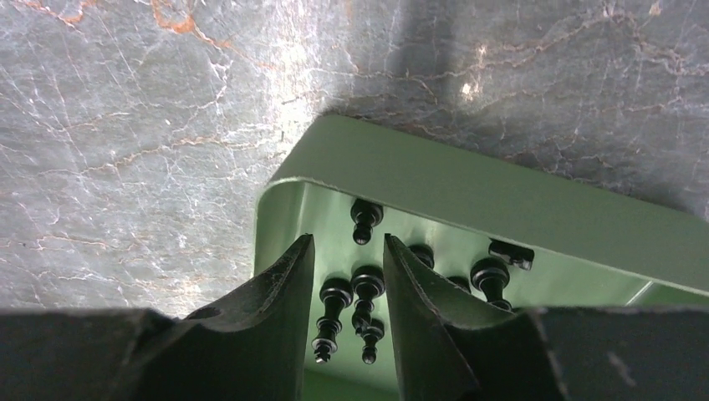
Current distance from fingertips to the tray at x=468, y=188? From the fingertips, the distance to the tray at x=468, y=188 comes to 5.5 cm.
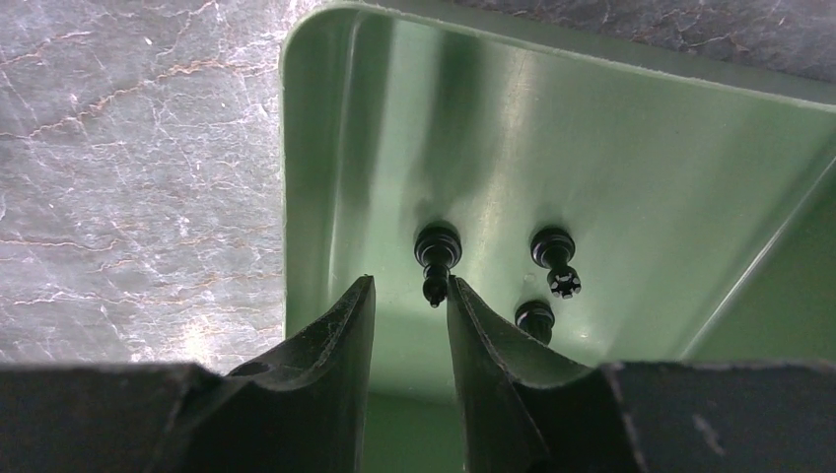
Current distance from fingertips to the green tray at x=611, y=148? From the fingertips, the distance to the green tray at x=611, y=148 comes to 8.8 cm.
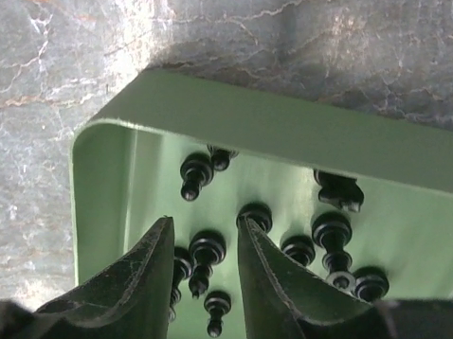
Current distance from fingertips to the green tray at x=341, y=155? From the fingertips, the distance to the green tray at x=341, y=155 comes to 5.5 cm.
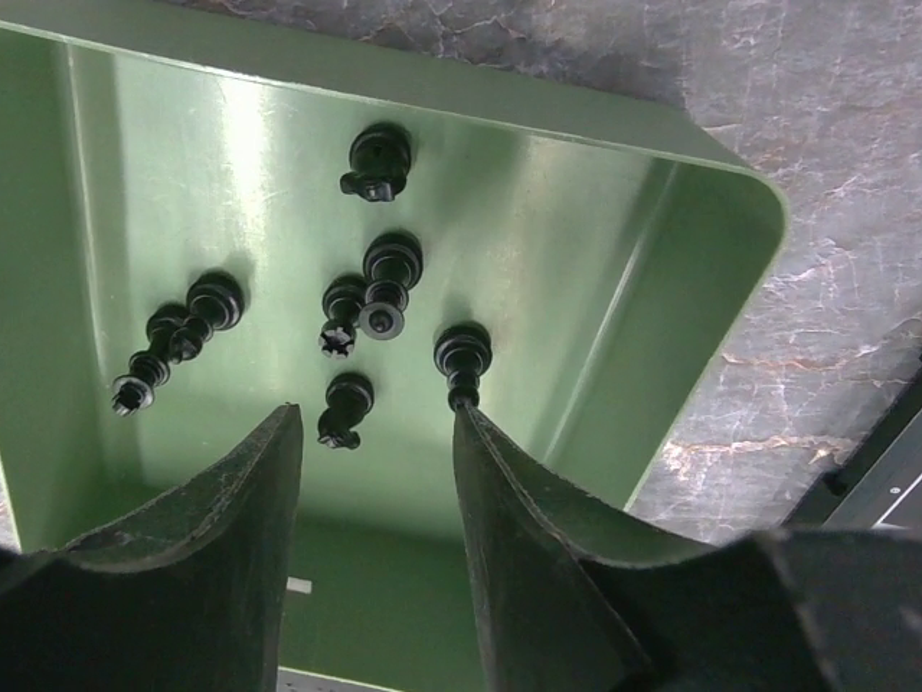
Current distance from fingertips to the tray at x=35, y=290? From the fingertips, the distance to the tray at x=35, y=290 comes to 11.3 cm.
